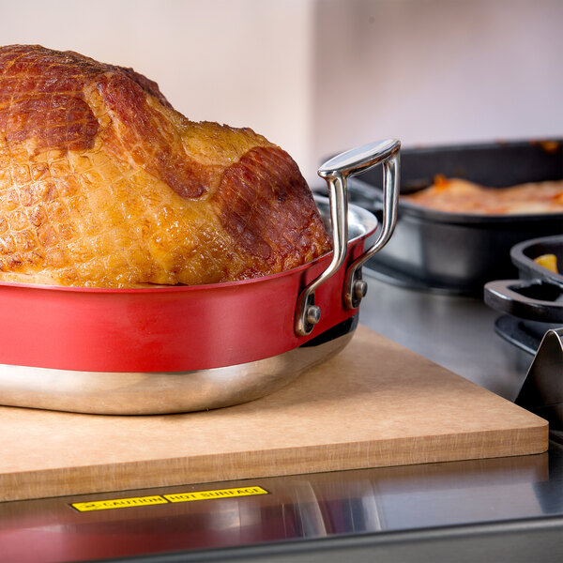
How far does the yellow caution label near (166, 498) sit from the stainless steel pan handle near (340, 223)? roughly 19.3 cm
Whats the length of the stainless steel pan handle near (340, 223) roughly 12.4 cm
In the real world, how long is the yellow caution label near (166, 498)? roughly 10.4 cm
depth from camera for the stainless steel pan handle near (340, 223) roughly 82.3 cm
